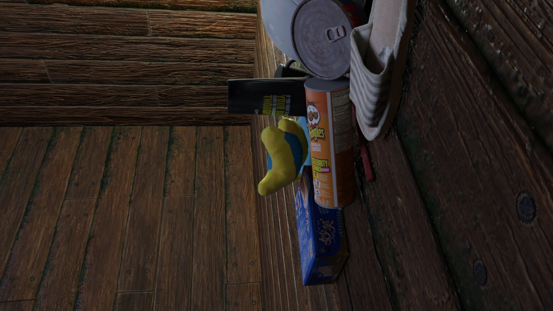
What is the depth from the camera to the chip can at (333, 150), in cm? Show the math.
Edges: (327, 80), (337, 207)
Real span across the view ≈ 21.4 cm
Apparent span = √((337 - 327)² + (207 - 80)²) = 127 px
Focal length ≈ 480 px
Distance = focal length · real span / apparent span = 480 · 21.4 / 127 = 80.9 cm
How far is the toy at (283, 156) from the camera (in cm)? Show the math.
Edges: (282, 117), (277, 190)
Real span across the view ≈ 15.6 cm
Apparent span = √((282 - 277)² + (190 - 117)²) = 73 px
Distance = focal length · real span / apparent span = 480 · 15.6 / 73 = 102.6 cm
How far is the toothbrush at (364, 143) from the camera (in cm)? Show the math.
Edges: (355, 106), (371, 183)
Real span across the view ≈ 13.1 cm
Apparent span = √((371 - 355)² + (183 - 106)²) = 79 px
Distance = focal length · real span / apparent span = 480 · 13.1 / 79 = 79.6 cm
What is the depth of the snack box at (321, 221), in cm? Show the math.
Edges: (308, 166), (321, 284)
Real span across the view ≈ 24.9 cm
Apparent span = √((321 - 308)² + (284 - 166)²) = 119 px
Distance = focal length · real span / apparent span = 480 · 24.9 / 119 = 100.4 cm
